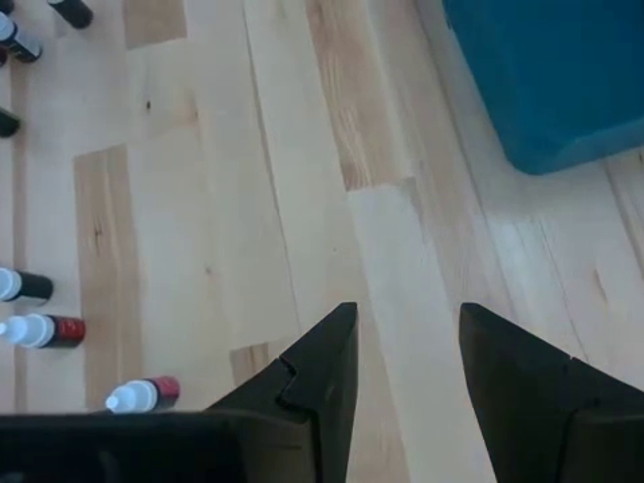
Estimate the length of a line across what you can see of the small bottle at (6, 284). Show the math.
True size ~ 1.8 cm
Endpoints: (4, 301), (8, 269)
Size in pixels = sqrt((8 - 4)**2 + (301 - 269)**2) = 32 px
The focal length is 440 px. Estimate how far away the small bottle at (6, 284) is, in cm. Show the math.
Distance from the camera = focal length * true size / size in pixels = 440 * 1.8 / 32 = 24.8 cm
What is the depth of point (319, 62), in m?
0.299
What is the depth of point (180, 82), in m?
0.303
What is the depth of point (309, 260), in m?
0.265
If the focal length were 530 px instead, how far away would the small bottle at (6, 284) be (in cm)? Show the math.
Distance from the camera = focal length * true size / size in pixels = 530 * 1.8 / 32 = 29.8 cm
